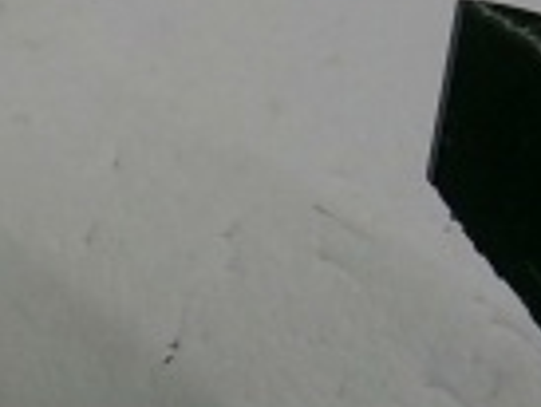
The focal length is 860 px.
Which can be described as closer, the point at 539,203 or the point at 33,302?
the point at 539,203

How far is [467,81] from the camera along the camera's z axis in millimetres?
114

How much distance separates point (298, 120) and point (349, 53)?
0.083 feet

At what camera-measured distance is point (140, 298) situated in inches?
6.56

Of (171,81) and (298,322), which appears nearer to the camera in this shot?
(298,322)

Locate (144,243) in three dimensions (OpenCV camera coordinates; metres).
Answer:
(-0.025, 0.008, 0.173)

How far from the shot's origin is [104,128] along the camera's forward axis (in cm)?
18.7

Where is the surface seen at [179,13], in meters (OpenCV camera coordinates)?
(-0.022, -0.047, 0.210)

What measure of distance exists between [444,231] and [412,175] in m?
0.01

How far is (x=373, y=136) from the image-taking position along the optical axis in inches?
7.80

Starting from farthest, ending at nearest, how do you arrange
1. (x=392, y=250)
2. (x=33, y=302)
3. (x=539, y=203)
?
(x=392, y=250), (x=33, y=302), (x=539, y=203)

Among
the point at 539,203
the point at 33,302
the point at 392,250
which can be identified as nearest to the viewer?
the point at 539,203

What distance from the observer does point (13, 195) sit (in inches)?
6.82

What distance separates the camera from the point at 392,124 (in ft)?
0.66

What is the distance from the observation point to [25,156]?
0.587ft

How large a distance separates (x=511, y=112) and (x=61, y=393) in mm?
91

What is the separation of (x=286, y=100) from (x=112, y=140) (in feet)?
0.14

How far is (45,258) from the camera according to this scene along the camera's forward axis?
0.17 m

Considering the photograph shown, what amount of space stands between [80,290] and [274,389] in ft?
0.13

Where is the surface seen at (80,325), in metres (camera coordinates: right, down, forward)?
(-0.036, 0.023, 0.161)

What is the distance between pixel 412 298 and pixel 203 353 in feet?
0.14

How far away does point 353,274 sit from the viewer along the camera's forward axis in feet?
0.58

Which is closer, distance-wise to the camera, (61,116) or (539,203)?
(539,203)
